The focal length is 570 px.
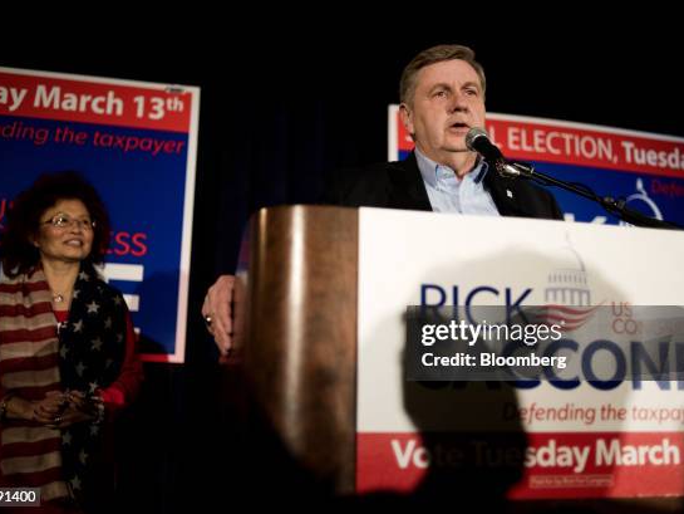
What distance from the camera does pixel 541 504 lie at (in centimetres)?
72

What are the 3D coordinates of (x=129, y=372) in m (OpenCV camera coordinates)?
(-0.81, 0.44, 2.17)

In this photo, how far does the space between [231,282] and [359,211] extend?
1.44 ft

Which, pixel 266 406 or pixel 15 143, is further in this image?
pixel 15 143

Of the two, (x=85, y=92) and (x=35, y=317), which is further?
(x=85, y=92)

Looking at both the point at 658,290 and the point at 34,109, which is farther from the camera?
the point at 34,109

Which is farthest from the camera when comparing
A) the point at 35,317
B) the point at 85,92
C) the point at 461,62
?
the point at 85,92

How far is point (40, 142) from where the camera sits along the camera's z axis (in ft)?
7.80

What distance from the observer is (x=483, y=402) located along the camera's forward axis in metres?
0.73

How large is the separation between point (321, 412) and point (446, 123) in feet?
3.89

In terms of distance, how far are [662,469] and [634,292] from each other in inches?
9.2

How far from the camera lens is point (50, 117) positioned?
2.41 metres

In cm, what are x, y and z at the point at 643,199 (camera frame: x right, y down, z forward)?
(155, -30, 295)

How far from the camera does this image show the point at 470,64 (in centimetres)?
172

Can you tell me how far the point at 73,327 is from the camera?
2.10 meters

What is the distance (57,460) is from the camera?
1933 millimetres

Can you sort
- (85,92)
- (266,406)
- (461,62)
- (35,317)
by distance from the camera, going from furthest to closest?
1. (85,92)
2. (35,317)
3. (461,62)
4. (266,406)

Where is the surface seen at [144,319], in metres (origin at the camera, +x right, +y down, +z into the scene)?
(-0.79, 0.25, 2.29)

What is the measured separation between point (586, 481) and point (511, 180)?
40.9 inches

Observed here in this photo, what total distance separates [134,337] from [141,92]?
1081mm

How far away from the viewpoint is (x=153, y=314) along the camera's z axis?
2299 millimetres

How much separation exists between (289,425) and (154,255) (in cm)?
182

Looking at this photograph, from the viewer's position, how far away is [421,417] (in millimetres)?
706
